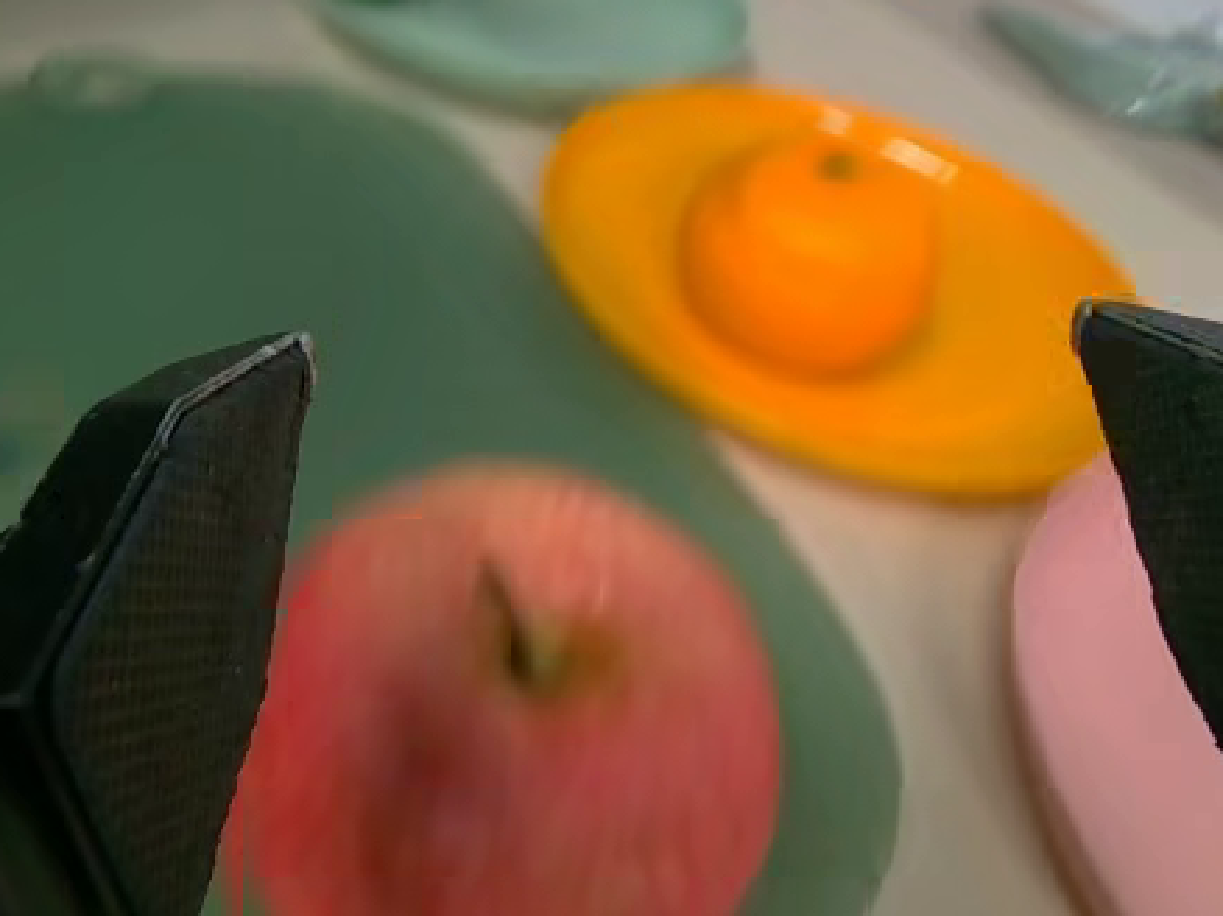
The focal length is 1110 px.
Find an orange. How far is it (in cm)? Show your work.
Pixel: (808, 238)
Edge pixels: (682, 252), (934, 252)
Size in pixels = 934 - 682 = 252 px
Actual size ~ 7.4 cm
Depth = focal length * actual size / size in pixels = 1110 * 7.4 / 252 = 32.6 cm
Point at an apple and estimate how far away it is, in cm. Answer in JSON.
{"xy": [517, 749], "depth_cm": 13.9}
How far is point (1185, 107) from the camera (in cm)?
53.5
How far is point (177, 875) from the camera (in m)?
0.070
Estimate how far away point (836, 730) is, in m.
0.221
